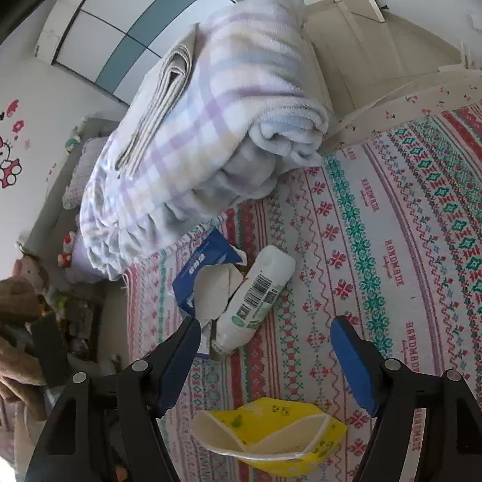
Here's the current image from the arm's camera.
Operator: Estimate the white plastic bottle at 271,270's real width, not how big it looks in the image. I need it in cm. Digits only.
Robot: 3.5
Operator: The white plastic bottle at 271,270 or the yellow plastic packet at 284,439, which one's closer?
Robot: yellow plastic packet
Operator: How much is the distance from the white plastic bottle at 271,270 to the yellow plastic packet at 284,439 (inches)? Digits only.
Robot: 5.6
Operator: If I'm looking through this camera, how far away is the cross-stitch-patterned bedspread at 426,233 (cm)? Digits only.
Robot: 15.5
